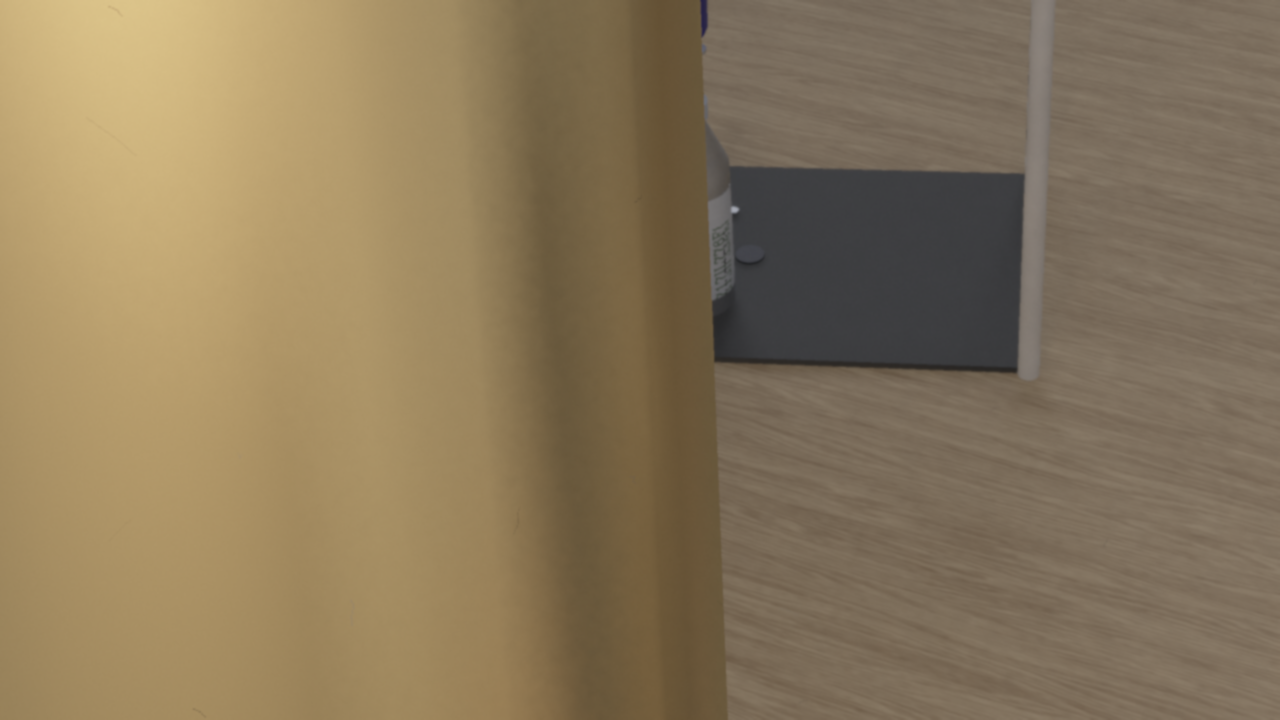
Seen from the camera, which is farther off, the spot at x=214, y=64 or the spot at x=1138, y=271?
The spot at x=1138, y=271.
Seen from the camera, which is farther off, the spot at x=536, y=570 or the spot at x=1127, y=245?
The spot at x=1127, y=245.
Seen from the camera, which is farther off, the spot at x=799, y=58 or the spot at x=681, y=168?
The spot at x=799, y=58.
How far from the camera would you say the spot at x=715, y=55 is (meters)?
2.27 m.
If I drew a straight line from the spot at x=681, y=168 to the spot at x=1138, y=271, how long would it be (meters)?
1.81 m.
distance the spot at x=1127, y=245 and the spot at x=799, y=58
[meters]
0.38 m.
